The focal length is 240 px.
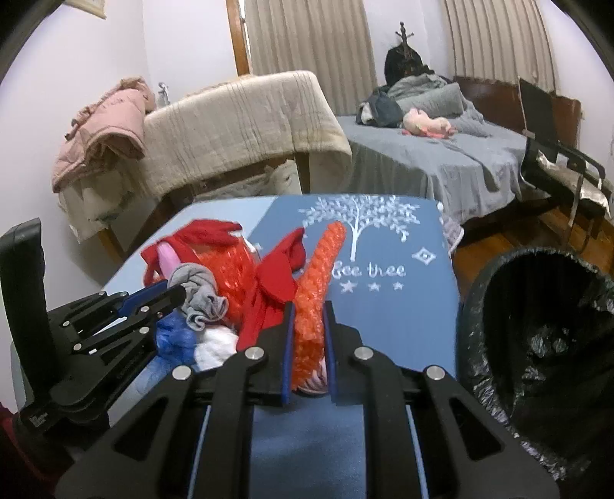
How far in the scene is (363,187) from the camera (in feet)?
4.005

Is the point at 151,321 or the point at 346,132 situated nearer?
the point at 151,321

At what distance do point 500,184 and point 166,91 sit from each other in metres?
2.919

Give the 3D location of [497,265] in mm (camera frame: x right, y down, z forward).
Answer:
(237, 17, 223)

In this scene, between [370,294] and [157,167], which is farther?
[157,167]

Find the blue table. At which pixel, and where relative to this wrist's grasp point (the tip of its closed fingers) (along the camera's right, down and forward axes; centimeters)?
[388, 326], offset (7.7, 3.7, 8.4)

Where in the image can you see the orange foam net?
[319,276]

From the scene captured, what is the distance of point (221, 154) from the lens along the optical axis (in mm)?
650

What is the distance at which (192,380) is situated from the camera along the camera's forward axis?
6.2 centimetres

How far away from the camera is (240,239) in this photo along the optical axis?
261 millimetres

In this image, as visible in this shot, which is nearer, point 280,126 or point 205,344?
point 205,344

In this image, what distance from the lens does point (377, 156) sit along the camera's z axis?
988 millimetres

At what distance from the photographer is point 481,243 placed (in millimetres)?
1001

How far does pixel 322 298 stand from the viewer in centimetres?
13.0

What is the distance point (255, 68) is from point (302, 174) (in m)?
2.047

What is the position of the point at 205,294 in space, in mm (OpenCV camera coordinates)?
(-85, 35, 179)

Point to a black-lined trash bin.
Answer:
[537, 346]

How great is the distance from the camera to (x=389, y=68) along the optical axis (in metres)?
2.142

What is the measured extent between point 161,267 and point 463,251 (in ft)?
3.942

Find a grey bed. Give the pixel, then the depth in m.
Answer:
(441, 154), 0.782 m

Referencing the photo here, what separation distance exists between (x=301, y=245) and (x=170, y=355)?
20.3 cm

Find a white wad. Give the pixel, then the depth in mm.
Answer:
[215,346], 179 mm
